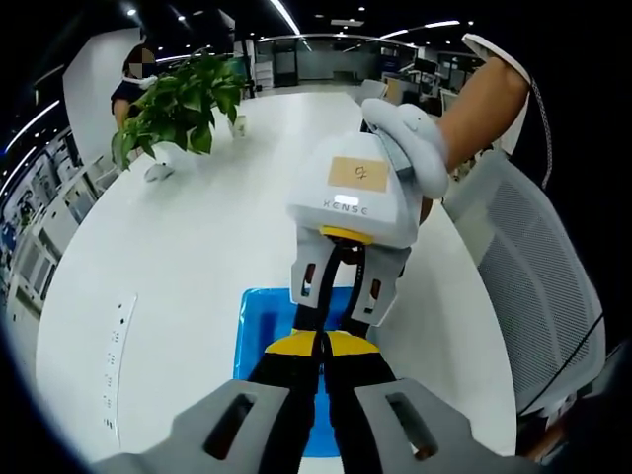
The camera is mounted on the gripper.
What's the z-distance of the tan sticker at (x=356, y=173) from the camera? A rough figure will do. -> 83mm or so.
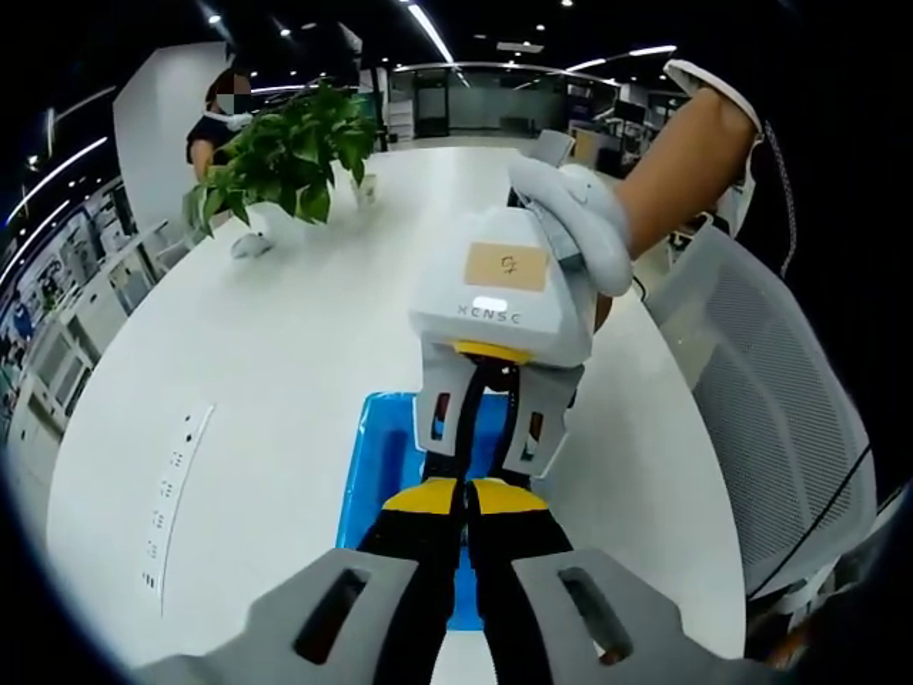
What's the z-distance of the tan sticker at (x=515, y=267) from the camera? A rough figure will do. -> 88mm or so.
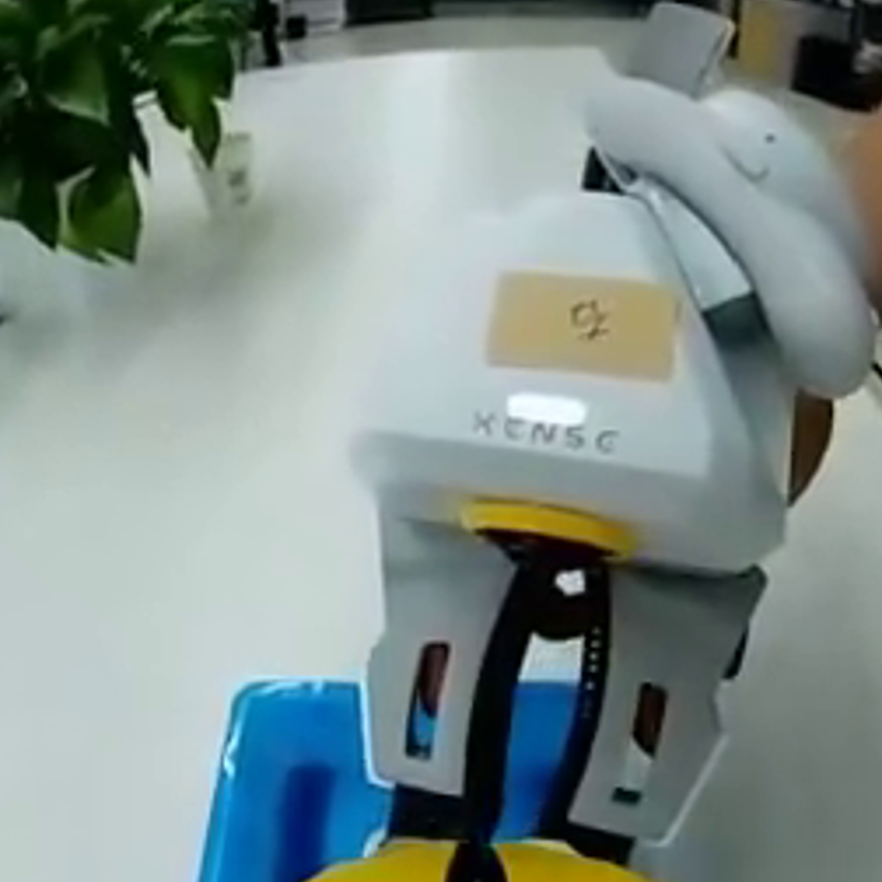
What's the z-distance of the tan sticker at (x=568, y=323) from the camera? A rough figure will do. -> 95mm or so.
